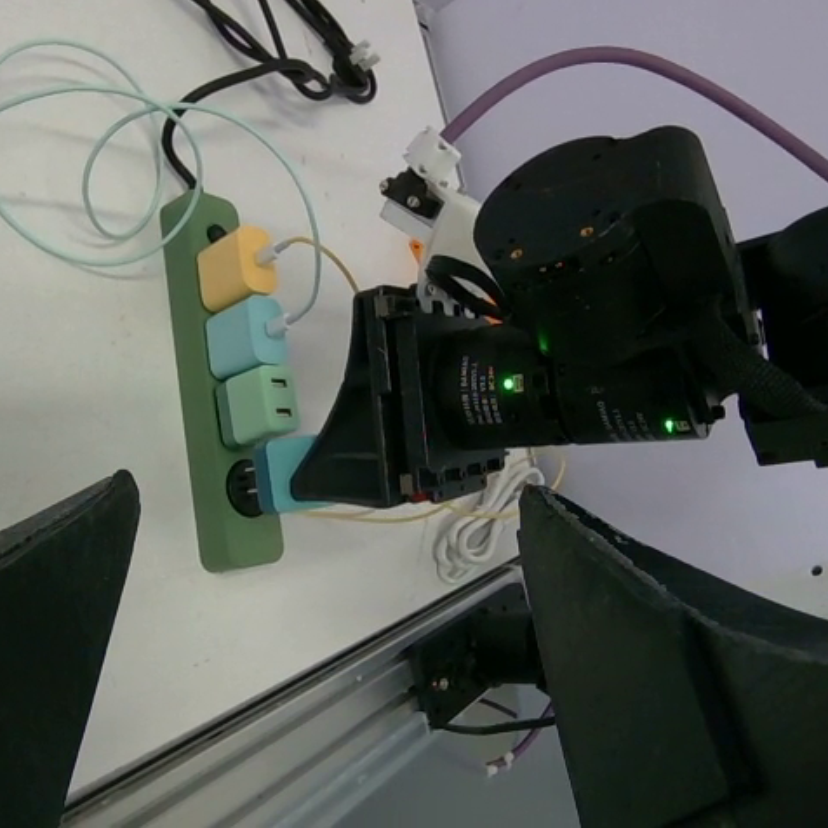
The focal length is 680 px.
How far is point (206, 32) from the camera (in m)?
0.527
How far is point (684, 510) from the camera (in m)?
0.763
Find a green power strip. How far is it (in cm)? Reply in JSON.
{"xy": [235, 541], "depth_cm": 41.0}
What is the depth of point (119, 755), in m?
0.356
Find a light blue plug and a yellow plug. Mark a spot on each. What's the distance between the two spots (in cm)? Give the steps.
Light blue plug: at (239, 341), depth ≈ 40.4 cm
Yellow plug: at (230, 272), depth ≈ 41.1 cm
Offset across the image ≈ 4.3 cm
Depth offset = 41.1 − 40.4 = 0.7 cm
Straight-line distance = √(offset across the image² + depth offset²) = √(4.3² + 0.7²) = 4.4 cm
